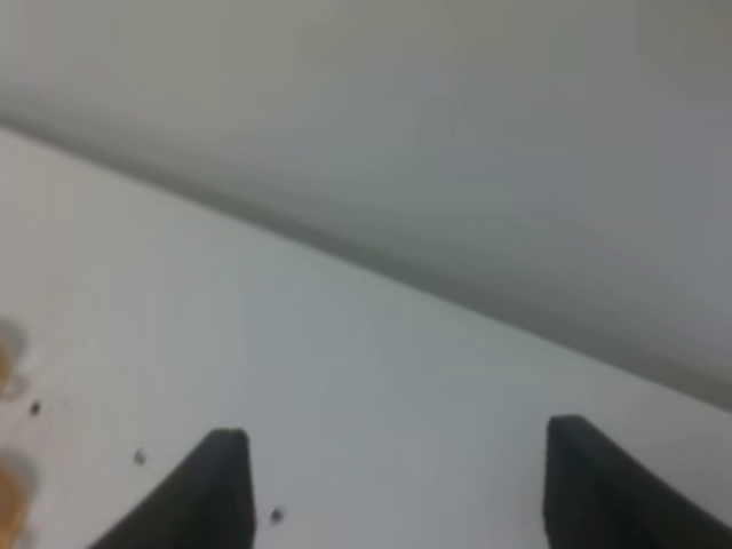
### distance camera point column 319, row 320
19.5 inches

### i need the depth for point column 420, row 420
17.9 inches

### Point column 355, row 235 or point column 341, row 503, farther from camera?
Point column 355, row 235

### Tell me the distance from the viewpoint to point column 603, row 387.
18.8 inches

